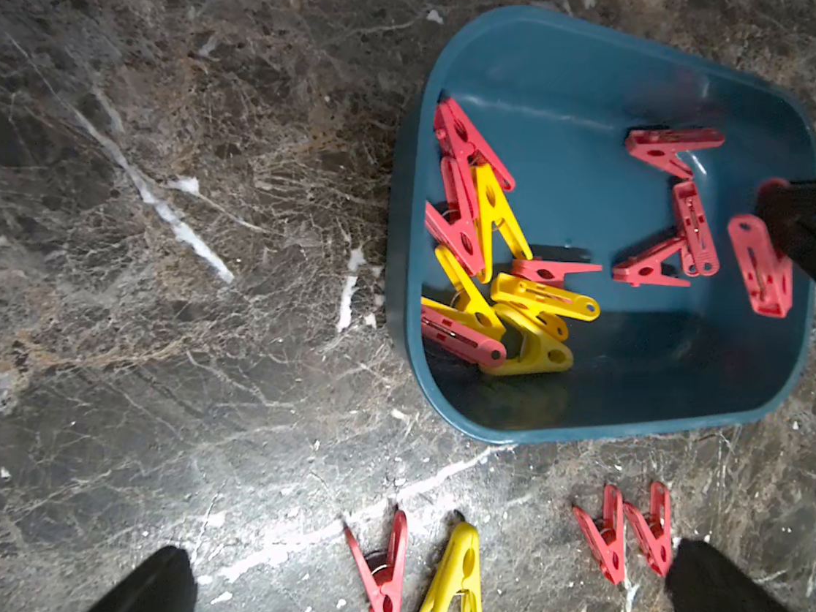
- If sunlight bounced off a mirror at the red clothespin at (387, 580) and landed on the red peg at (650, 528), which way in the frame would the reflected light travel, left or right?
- Right.
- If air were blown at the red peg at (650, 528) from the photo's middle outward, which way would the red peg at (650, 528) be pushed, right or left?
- Right.
